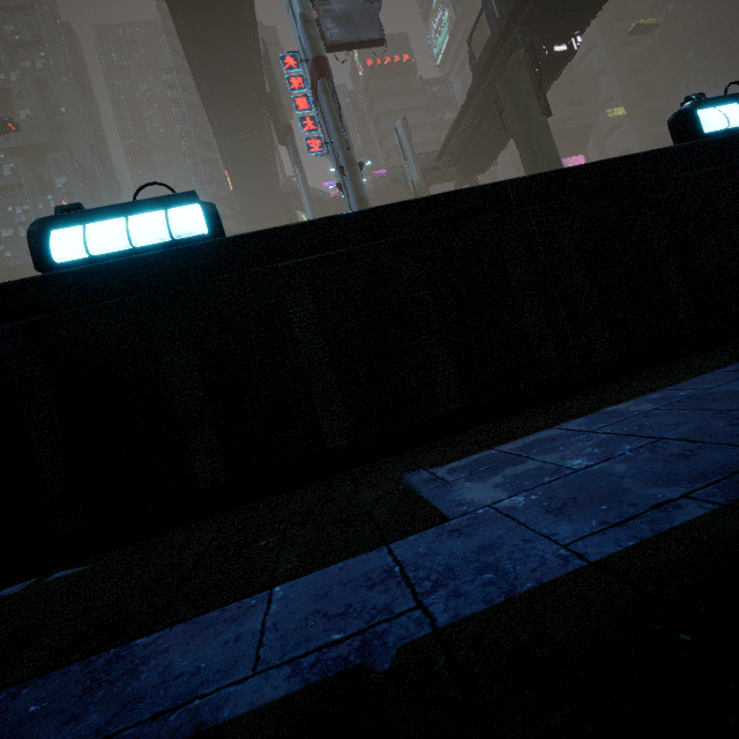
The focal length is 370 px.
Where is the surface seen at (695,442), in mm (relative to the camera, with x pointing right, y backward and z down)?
(1260, -1428, 283)

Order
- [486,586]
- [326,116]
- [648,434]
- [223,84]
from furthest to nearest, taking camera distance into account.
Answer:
[223,84] > [326,116] > [648,434] > [486,586]

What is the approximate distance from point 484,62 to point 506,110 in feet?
19.6

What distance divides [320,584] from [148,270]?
2607 mm

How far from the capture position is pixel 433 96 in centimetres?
6419

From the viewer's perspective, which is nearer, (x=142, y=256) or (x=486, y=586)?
(x=486, y=586)

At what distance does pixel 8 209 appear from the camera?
5062cm

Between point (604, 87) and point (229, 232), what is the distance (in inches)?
3355

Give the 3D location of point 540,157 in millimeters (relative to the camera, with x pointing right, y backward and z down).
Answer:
(9006, -19406, -11128)

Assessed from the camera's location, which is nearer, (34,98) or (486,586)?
(486,586)

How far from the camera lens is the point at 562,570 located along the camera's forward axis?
2.96 feet

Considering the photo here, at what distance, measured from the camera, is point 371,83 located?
59.7 m

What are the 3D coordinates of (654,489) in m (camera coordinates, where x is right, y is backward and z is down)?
(0.90, -1.17, 0.38)

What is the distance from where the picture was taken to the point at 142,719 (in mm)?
817

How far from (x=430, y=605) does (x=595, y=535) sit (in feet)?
1.62

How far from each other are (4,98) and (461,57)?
76.8 m

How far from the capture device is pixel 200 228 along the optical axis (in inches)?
110

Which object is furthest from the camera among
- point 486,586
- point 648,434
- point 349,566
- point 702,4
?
point 702,4

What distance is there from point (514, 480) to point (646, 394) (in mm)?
1509

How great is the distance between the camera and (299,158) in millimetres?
32906

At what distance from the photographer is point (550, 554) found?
0.98m

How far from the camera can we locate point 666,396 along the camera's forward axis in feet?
7.31
